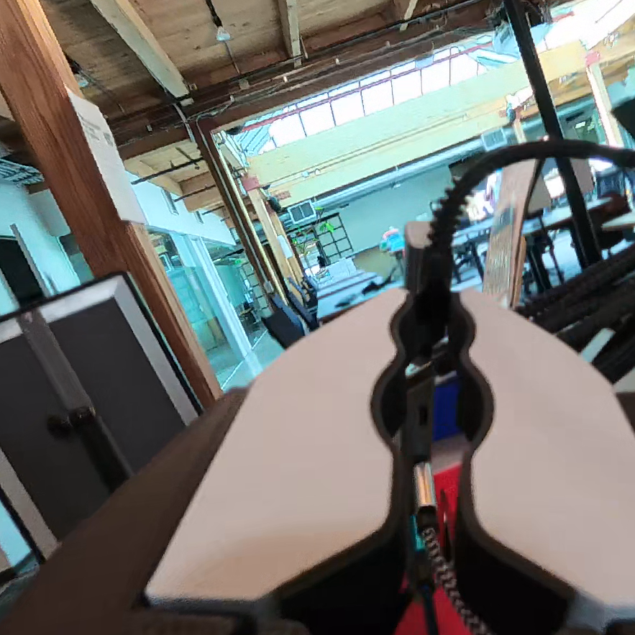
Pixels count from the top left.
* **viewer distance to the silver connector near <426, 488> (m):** 0.201
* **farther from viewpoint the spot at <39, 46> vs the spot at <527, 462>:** spot at <39, 46>
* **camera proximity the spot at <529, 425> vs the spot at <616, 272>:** spot at <529, 425>
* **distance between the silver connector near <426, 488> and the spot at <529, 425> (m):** 0.126
